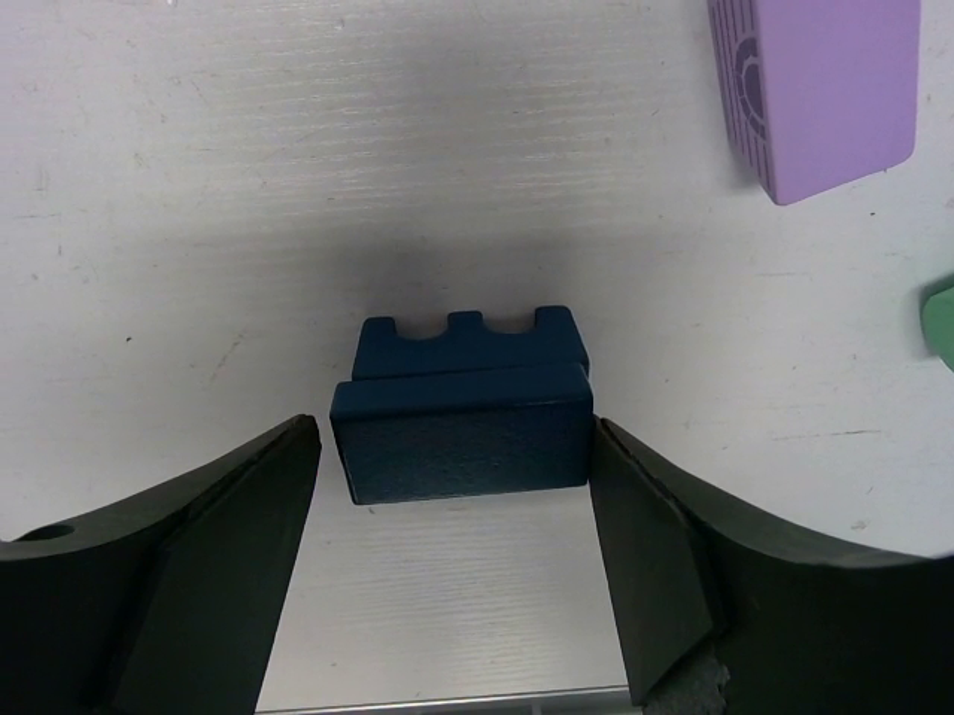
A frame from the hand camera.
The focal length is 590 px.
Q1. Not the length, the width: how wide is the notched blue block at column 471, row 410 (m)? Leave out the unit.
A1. 0.060

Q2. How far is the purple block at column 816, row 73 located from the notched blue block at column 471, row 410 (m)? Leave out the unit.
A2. 0.098

